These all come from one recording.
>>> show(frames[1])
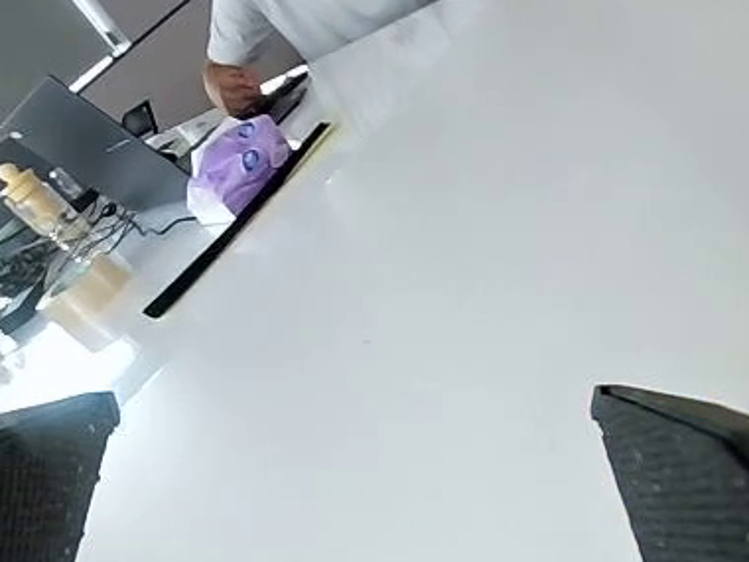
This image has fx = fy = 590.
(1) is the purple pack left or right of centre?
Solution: left
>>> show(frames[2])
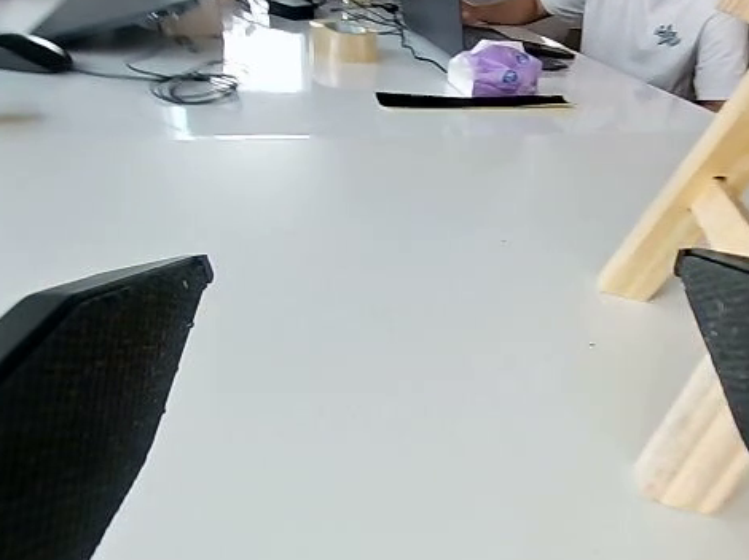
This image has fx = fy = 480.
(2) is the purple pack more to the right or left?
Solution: right
